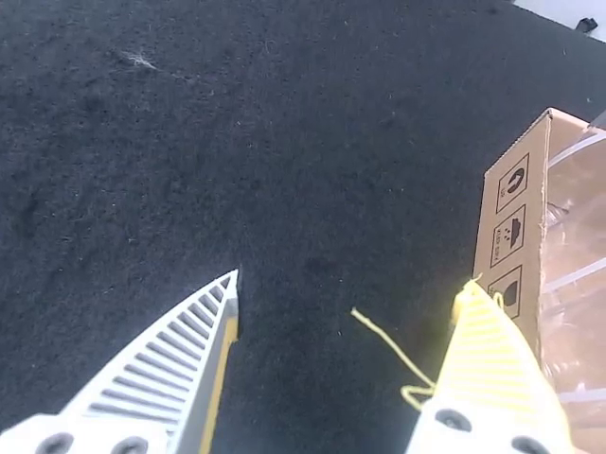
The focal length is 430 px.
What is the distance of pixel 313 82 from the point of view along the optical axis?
0.896ft

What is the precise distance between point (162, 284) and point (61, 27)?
181mm

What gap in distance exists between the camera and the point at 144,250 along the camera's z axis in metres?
0.191

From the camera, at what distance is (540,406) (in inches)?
3.21

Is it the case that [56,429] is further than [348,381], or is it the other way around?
[348,381]

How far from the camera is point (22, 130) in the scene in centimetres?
21.4

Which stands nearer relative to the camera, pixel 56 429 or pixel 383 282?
pixel 56 429

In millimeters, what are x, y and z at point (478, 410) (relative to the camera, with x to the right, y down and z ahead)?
(33, 34, 77)

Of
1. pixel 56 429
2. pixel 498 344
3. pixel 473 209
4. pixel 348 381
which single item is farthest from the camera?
pixel 473 209

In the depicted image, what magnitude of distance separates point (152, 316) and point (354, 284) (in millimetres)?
89

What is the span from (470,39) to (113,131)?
270 mm

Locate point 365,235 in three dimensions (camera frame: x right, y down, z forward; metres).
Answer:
(0.036, 0.007, 0.216)

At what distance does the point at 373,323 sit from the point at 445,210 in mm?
82

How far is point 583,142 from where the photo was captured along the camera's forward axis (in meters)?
0.202

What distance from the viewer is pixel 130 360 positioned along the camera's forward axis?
95mm

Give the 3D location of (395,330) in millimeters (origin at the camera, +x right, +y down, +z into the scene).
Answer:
(46, 48, 191)

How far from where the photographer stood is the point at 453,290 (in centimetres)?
20.8

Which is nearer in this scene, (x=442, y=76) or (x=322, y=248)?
(x=322, y=248)

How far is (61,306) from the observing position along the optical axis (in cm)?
17.1

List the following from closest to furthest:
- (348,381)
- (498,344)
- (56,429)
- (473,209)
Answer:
(56,429) → (498,344) → (348,381) → (473,209)

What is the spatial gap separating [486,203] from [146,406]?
0.207 metres

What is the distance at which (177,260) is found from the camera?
0.190 meters

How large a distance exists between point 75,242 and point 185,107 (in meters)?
0.097
